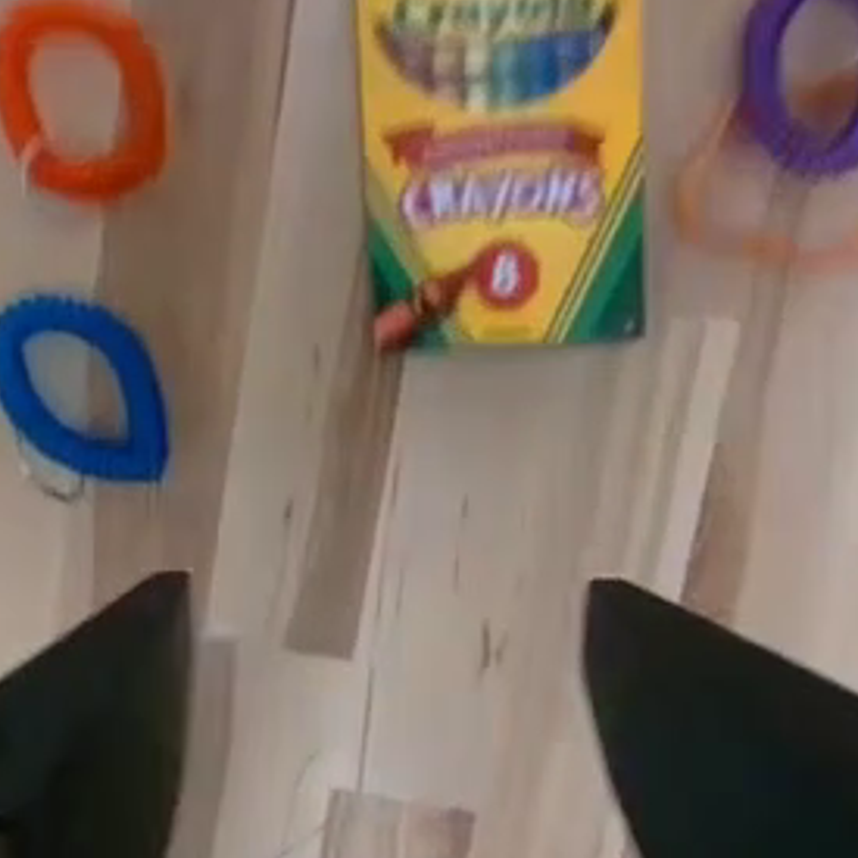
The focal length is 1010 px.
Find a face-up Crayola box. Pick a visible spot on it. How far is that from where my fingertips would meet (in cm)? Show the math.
Where the fingertips would meet: pixel (394, 640), depth ≈ 11.0 cm
Face-up Crayola box: pixel (497, 35), depth ≈ 25.5 cm
Ahead = object depth - fingertip depth = 25.5 - 11.0 = 14.5 cm
Right of the fingertips ≈ 4.0 cm
Down from the fingertips ≈ -12.7 cm
Distance = √(ahead² + right² + down²) = √(14.5² + 4.0² + (-12.7)²) = 19.7 cm
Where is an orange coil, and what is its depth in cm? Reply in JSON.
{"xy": [54, 17], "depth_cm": 26.5}
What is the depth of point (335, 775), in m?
0.297
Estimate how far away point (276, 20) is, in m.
0.267
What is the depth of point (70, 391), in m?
0.284
